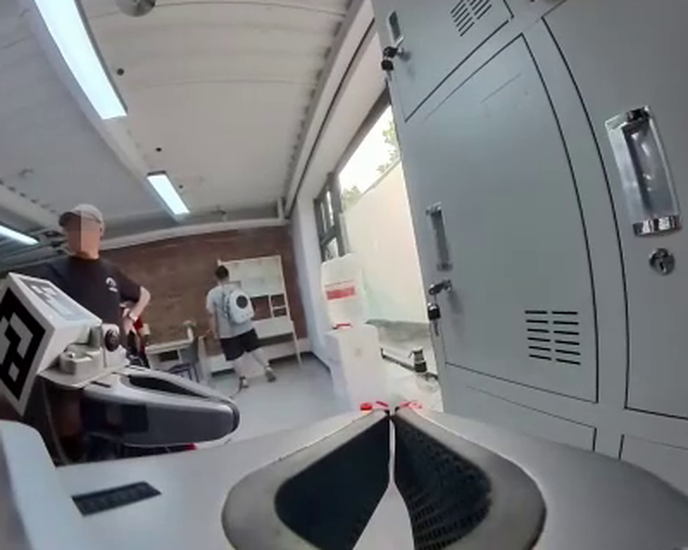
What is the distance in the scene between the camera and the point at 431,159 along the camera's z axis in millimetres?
380

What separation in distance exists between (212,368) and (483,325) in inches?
169.43

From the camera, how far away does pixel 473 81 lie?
26.9cm

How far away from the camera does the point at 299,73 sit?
5.690 ft

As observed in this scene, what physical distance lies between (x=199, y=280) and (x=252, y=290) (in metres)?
0.814

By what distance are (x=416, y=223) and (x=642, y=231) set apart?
13.51 inches

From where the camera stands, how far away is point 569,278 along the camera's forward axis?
196 mm

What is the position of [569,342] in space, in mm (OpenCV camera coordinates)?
(229, 71, 200)

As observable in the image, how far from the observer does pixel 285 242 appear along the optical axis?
409.0 centimetres

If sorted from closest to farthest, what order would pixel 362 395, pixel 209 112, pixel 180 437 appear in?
pixel 180 437 < pixel 362 395 < pixel 209 112

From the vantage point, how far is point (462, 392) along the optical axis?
376 millimetres

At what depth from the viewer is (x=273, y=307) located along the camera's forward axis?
397.1cm

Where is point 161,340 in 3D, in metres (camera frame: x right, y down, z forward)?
(-2.770, 0.945, 3.609)

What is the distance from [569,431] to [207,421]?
354mm

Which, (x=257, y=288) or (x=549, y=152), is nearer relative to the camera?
(x=549, y=152)

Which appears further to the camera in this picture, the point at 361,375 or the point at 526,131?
the point at 361,375

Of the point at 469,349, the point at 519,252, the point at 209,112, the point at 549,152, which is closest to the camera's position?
the point at 549,152

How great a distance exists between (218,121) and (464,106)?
247.1 cm

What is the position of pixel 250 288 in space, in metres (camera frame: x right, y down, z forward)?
(-1.402, 0.202, 3.933)

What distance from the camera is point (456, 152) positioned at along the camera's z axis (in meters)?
0.327

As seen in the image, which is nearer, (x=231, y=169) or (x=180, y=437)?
(x=180, y=437)

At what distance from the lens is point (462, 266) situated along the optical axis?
347 mm

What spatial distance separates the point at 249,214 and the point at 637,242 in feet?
14.054
